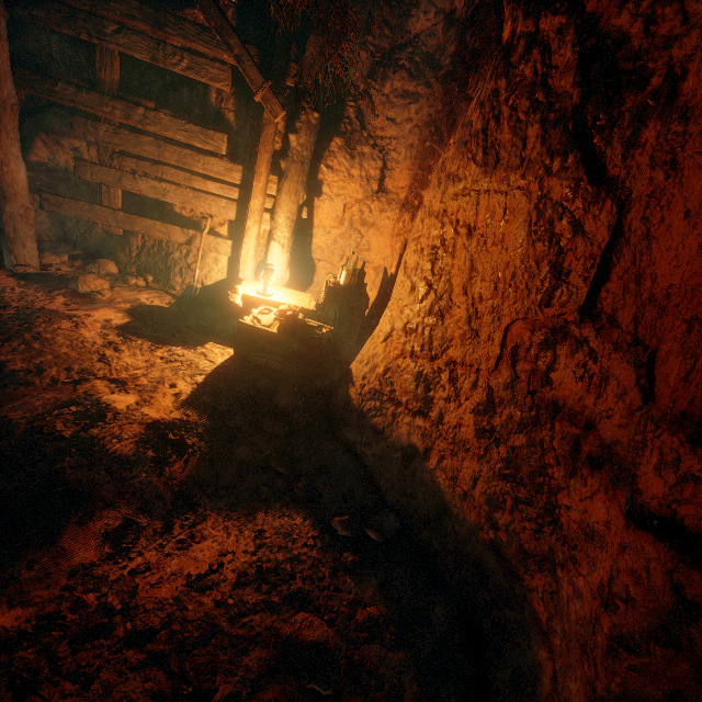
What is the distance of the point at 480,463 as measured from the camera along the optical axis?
2311 mm

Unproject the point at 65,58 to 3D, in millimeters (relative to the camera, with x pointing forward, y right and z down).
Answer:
(4375, -3562, -3644)

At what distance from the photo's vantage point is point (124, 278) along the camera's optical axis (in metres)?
5.29

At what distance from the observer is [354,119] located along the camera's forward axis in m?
4.97

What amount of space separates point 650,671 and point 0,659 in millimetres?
2835

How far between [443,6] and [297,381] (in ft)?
16.7

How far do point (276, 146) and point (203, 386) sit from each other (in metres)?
3.44

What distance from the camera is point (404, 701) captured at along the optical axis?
2.04 meters

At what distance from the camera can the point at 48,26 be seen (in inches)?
153

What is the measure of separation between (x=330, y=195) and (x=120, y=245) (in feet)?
11.4

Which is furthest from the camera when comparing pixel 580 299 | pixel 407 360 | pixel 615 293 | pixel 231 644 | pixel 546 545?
pixel 407 360

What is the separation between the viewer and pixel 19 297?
14.4 feet

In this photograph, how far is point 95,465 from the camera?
259 centimetres

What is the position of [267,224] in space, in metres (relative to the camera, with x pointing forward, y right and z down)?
(5.12, -1.23, -1.85)

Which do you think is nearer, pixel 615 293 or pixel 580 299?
pixel 615 293

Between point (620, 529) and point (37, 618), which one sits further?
point (37, 618)

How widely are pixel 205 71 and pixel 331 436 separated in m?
4.54

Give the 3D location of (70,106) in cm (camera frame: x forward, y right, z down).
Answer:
(470, -376, -327)

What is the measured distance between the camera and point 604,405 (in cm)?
148

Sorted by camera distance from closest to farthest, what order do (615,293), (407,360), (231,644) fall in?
1. (615,293)
2. (231,644)
3. (407,360)

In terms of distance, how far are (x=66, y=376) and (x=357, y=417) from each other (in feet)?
9.09

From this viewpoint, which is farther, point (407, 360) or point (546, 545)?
point (407, 360)

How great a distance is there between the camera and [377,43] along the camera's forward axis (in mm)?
4652
